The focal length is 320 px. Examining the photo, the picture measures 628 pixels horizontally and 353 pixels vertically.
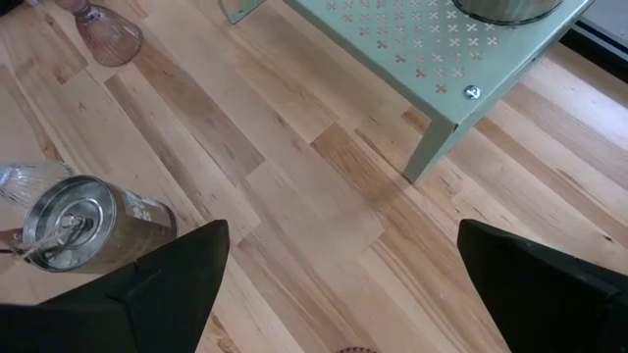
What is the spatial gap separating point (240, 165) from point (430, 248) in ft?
0.68

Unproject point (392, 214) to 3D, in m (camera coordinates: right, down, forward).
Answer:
(0.070, 0.036, 0.307)

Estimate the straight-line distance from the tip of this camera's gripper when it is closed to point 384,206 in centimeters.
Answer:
20.8

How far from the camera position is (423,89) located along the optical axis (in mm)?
191

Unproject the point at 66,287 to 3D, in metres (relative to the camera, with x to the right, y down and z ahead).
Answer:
(-0.259, 0.114, 0.322)

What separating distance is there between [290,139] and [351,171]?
7.5 centimetres

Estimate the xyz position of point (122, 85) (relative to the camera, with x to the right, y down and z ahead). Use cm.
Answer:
(-24.8, -11.4, 39.6)

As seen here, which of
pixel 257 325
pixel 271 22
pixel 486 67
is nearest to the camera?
pixel 486 67

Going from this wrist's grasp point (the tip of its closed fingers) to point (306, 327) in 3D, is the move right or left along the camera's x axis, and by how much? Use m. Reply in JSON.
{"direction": "left", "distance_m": 0.022}

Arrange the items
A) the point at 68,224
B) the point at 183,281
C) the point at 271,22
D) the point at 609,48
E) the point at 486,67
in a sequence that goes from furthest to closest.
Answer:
the point at 271,22
the point at 609,48
the point at 68,224
the point at 486,67
the point at 183,281

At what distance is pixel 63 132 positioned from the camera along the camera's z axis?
0.38m

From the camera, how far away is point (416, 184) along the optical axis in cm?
31.3

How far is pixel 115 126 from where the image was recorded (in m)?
0.38

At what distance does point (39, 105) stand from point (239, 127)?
275 mm

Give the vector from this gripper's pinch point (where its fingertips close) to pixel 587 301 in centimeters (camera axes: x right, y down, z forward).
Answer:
(4.2, 0.6, -4.7)

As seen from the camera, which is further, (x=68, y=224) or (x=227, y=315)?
(x=227, y=315)

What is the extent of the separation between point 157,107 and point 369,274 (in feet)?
1.01

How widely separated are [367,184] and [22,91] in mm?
464

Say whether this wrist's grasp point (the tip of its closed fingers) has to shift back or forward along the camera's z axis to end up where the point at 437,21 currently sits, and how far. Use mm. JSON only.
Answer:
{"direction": "forward", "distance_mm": 97}

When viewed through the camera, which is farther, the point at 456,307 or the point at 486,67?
the point at 456,307

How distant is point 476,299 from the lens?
0.901ft

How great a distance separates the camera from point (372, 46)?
0.20 meters

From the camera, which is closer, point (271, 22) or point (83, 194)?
point (83, 194)

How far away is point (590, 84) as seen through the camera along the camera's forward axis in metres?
0.32

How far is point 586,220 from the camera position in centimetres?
28.4

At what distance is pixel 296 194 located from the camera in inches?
12.76

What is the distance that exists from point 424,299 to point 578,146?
21.2cm
